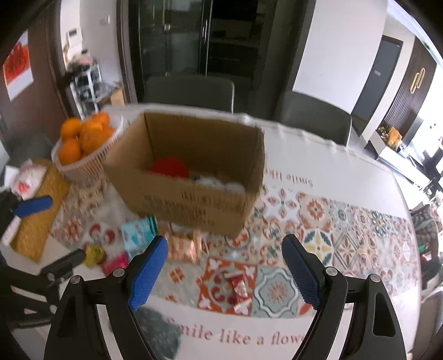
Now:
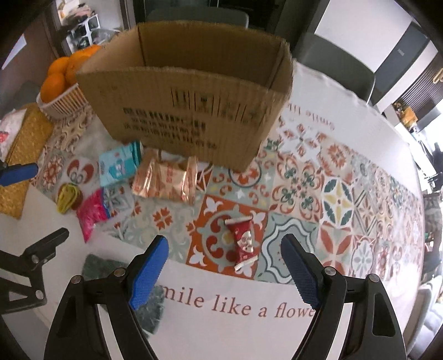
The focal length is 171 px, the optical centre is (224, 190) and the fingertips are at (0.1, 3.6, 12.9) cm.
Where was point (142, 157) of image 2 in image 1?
[158, 229]
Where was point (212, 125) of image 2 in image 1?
[210, 212]
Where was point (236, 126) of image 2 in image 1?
[227, 213]
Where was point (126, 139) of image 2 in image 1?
[142, 212]
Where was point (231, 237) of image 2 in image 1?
[230, 286]
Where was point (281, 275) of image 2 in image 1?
[272, 312]
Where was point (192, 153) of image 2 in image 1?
[196, 226]
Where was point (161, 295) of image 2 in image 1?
[178, 330]
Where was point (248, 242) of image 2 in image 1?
[242, 289]
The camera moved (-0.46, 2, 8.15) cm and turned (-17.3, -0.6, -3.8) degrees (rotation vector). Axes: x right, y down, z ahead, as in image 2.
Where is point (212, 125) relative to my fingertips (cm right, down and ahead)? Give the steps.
In image 1: (210, 212)
Lens distortion: too large to triangulate
Depth by eye ≈ 15.9 cm
Right of the camera ≈ -1.1 cm
Down from the camera ≈ -6.4 cm
From the fingertips = (right, down, depth) - fingertips = (-1.1, -6.4, 15.9) - (0.1, 3.6, 12.9) = (-1.2, -10.0, 3.0) cm
Would closing now pinch that exact spot? no
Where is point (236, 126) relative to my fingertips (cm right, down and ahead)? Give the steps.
In image 1: (227, 213)
Lens distortion: too large to triangulate
Depth by eye ≈ 15.1 cm
Right of the camera ≈ 1.2 cm
Down from the camera ≈ -6.0 cm
From the fingertips = (right, down, depth) - fingertips = (1.2, -6.0, 15.1) - (0.1, 3.6, 12.9) = (1.1, -9.6, 2.2) cm
Would closing now pinch that exact spot? no
